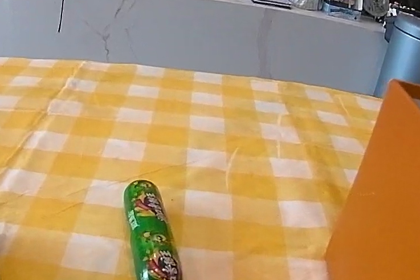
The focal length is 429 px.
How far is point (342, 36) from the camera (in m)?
1.320
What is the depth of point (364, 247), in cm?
18.6
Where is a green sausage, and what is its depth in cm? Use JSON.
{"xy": [151, 246], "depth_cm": 20.9}
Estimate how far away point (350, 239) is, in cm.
20.5
